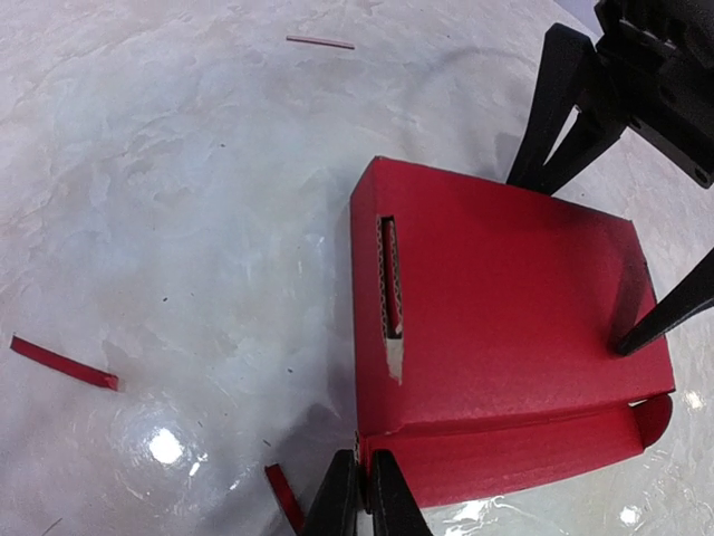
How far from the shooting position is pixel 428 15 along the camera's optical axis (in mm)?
226

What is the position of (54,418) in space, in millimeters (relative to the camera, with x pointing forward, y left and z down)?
(81, 85, 42)

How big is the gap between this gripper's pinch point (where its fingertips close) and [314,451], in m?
0.015

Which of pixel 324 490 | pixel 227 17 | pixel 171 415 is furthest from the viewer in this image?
pixel 227 17

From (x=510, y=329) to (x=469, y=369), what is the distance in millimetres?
18

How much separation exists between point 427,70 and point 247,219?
0.440ft

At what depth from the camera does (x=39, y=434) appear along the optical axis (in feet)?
0.255

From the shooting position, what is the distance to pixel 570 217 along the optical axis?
13.2 centimetres

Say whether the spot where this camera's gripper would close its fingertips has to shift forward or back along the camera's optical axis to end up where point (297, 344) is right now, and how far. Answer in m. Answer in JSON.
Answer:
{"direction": "forward", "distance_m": 0.018}

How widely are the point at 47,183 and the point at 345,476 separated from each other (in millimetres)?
134

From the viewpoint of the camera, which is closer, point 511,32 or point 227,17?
point 227,17

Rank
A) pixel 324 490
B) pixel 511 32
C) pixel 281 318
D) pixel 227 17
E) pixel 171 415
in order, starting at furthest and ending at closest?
pixel 511 32 → pixel 227 17 → pixel 281 318 → pixel 171 415 → pixel 324 490

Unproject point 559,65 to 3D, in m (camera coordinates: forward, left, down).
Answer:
(0.117, -0.073, -0.074)

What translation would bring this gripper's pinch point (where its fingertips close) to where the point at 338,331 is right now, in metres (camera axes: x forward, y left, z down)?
(0.023, 0.007, -0.032)

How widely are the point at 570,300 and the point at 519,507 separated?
0.234ft

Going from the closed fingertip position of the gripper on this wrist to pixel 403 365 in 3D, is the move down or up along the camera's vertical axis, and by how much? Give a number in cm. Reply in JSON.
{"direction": "up", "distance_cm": 2.7}

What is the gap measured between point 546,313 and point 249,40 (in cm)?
17.4

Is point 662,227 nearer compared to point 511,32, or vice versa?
point 662,227

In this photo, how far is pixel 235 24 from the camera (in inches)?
6.61

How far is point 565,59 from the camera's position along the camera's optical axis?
11.5cm

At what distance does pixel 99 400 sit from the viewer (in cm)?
8.8

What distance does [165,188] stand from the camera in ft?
0.395

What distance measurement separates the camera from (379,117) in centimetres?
16.3

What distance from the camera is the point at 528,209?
0.126 m

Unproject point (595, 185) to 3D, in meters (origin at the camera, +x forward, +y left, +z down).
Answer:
(0.196, -0.136, -0.048)

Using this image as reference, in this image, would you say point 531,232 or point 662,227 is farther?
point 662,227

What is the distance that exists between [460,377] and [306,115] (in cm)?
11.6
